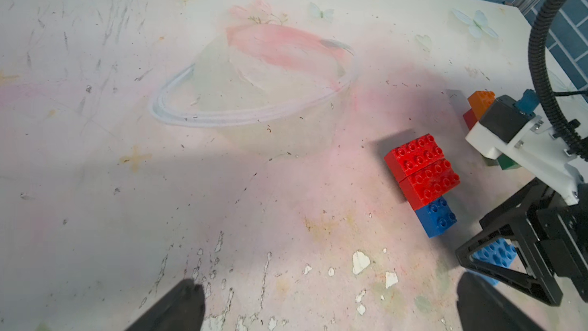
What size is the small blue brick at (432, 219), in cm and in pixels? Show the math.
Actual size: about 3.5 cm
Edges: (422, 225), (450, 210)
Size in pixels = sqrt((450 - 422)^2 + (225 - 210)^2) = 32 px
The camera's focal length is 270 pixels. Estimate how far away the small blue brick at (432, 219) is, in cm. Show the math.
Depth = focal length * actual size / size in pixels = 270 * 3.5 / 32 = 29.5 cm
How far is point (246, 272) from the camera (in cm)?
23.1
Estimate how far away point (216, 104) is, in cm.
29.3
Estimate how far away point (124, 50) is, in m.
0.289
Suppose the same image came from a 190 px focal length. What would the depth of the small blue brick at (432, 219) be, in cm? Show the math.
Depth = focal length * actual size / size in pixels = 190 * 3.5 / 32 = 20.8 cm
